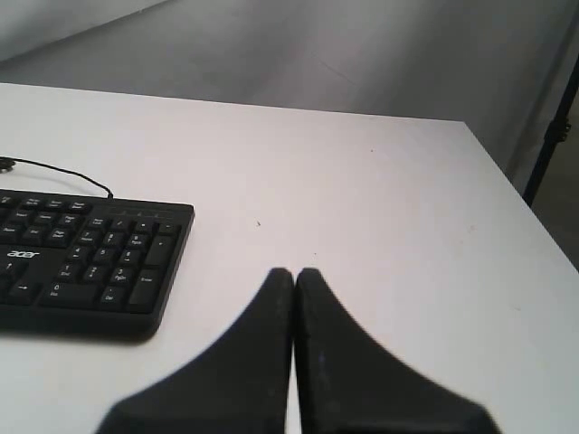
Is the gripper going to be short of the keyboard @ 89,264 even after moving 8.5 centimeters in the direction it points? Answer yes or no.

yes

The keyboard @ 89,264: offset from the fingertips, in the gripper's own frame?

You'd move 15.0 centimeters left, 9.1 centimeters down and 20.1 centimeters forward.

